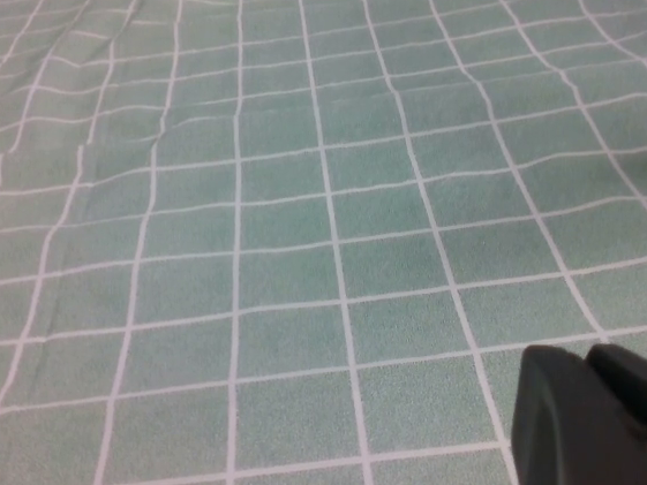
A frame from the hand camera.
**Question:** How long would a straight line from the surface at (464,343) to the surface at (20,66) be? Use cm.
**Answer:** 38.7 cm

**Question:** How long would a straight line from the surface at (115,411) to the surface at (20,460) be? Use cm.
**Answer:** 3.7 cm

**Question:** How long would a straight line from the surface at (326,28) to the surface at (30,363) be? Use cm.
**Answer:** 31.3 cm

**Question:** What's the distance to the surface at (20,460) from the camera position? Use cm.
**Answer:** 25.8 cm

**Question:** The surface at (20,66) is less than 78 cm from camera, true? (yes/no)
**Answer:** yes

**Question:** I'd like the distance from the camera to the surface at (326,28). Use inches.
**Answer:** 19.5 in

